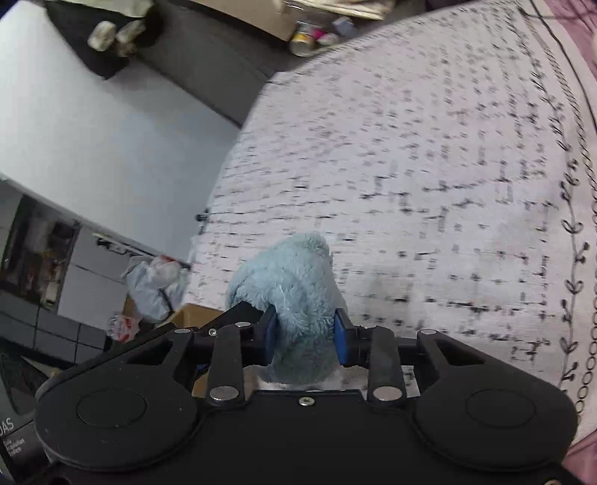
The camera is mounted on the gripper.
<question>For the point at [174, 365] and the point at [263, 243], whose distance to the camera is larger? Reply in plain English.</question>
<answer>For the point at [174, 365] versus the point at [263, 243], the deeper object is the point at [263, 243].</answer>
<question>Depth reading at the point at [217, 434]? Reply in plain English.</question>
<answer>The point at [217, 434] sits 43 mm from the camera.</answer>
<question>What's the camera's distance to the point at [182, 124]? Reply in plain English.</question>
<answer>The estimated depth of the point at [182, 124] from the camera is 1321 mm.</answer>
<question>Is it more than 300 mm from the camera to the point at [483, 232]?</question>
<answer>Nope</answer>
<question>Verify: the point at [380, 203] has smaller depth from the camera than the point at [244, 289].</question>
<answer>Nope</answer>
<question>Can you measure the point at [483, 232] to the point at [244, 289]? Reply in plain English.</question>
<answer>The direct distance between the point at [483, 232] and the point at [244, 289] works out to 178 mm.</answer>
<question>Compute the norm of the vector from the point at [217, 434] to the point at [174, 365]. Reply in plain English.</question>
<answer>The distance of the point at [217, 434] from the point at [174, 365] is about 30 mm.</answer>
